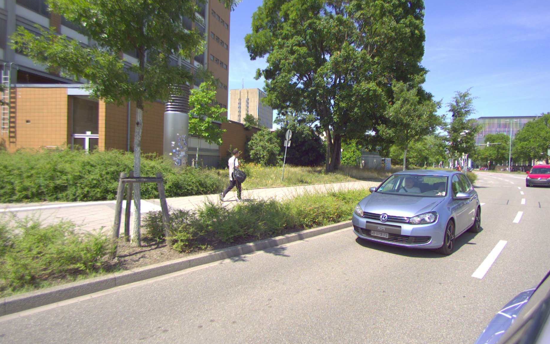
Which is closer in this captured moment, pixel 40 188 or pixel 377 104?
pixel 40 188

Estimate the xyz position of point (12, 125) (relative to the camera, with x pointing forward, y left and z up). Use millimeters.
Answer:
(17136, 15516, 2661)

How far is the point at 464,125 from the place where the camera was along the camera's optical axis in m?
21.3

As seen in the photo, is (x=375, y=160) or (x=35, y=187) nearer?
(x=35, y=187)

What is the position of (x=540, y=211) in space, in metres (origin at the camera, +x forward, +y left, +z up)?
(10.37, -9.15, -1.32)

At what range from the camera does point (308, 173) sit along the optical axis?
867 inches

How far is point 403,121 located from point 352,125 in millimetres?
9257

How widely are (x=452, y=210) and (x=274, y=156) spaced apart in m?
27.0

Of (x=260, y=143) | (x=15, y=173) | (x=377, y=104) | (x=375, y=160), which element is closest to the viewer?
(x=15, y=173)

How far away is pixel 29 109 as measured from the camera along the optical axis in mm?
16832

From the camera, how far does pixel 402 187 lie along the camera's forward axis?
303 inches

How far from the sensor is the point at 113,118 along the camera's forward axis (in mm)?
16477

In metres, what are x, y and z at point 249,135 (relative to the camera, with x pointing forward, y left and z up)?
(32.43, 2.81, 3.88)

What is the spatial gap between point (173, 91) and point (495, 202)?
13.8 m

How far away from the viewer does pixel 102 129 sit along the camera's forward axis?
627 inches

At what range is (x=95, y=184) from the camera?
897cm

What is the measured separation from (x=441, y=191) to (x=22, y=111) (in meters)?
21.6

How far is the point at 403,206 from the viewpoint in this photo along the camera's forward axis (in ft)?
17.6

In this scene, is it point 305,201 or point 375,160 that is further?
point 375,160

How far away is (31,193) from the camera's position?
27.5ft

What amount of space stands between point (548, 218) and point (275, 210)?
28.0ft

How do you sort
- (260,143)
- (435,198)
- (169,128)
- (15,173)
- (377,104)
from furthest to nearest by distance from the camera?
(260,143) → (377,104) → (169,128) → (15,173) → (435,198)

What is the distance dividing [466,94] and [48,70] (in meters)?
24.5
